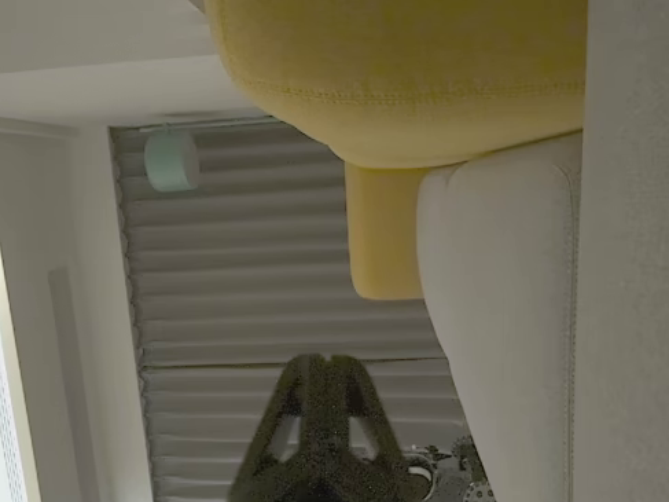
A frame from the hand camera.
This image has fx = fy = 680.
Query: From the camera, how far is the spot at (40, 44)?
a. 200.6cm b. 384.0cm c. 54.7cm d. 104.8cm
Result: a. 200.6cm
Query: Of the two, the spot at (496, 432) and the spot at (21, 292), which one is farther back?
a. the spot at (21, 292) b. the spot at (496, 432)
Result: a. the spot at (21, 292)
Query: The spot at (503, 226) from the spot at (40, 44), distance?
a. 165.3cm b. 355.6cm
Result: a. 165.3cm
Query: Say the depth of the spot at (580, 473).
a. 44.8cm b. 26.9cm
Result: a. 44.8cm
